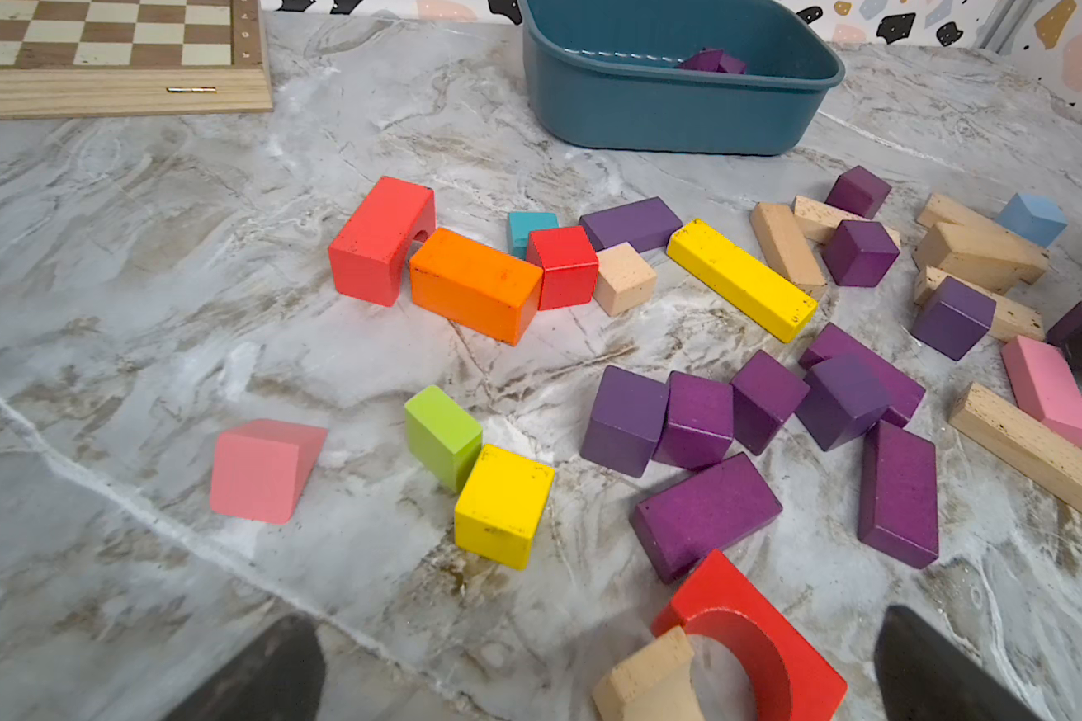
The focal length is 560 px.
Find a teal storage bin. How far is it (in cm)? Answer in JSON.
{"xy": [611, 25], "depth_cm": 47.7}
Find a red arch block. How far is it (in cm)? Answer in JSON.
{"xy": [720, 609], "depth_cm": 18.7}
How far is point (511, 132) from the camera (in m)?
0.388
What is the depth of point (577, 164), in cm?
38.1
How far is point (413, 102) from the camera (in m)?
0.387
